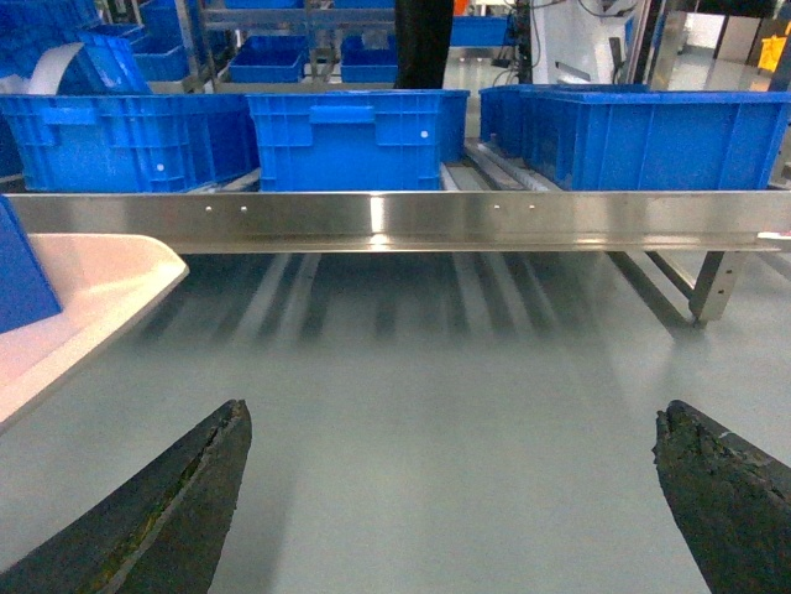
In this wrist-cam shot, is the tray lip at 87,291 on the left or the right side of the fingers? Should be left.
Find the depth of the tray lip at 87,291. Around 339 mm.
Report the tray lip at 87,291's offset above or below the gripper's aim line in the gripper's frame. You'd move 91 mm down.
